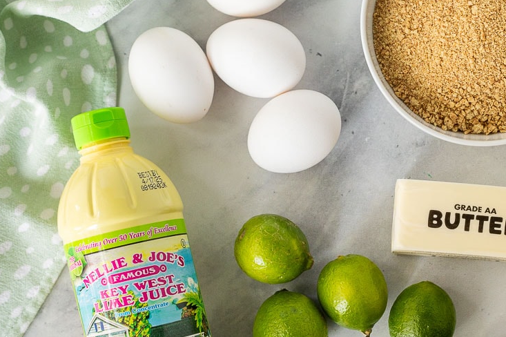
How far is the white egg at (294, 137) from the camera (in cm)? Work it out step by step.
Edges: (248, 131), (340, 131)
True size ≈ 5.2 cm
Size in pixels = 340 − 248 = 92 px
Focal length ≈ 1200 px
Distance = focal length × true size / size in pixels = 1200 × 5.2 / 92 = 67.8 cm
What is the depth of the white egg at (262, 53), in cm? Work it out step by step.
Edges: (207, 57), (306, 57)
True size ≈ 5.6 cm
Size in pixels = 306 − 207 = 99 px
Distance = focal length × true size / size in pixels = 1200 × 5.6 / 99 = 67.9 cm
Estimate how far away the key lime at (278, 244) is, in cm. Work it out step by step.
Edges: (234, 256), (312, 256)
True size ≈ 4.4 cm
Size in pixels = 312 − 234 = 78 px
Distance = focal length × true size / size in pixels = 1200 × 4.4 / 78 = 67.7 cm
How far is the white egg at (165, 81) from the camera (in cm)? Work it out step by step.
Edges: (172, 27), (172, 122)
True size ≈ 5.3 cm
Size in pixels = 122 − 27 = 95 px
Distance = focal length × true size / size in pixels = 1200 × 5.3 / 95 = 66.9 cm
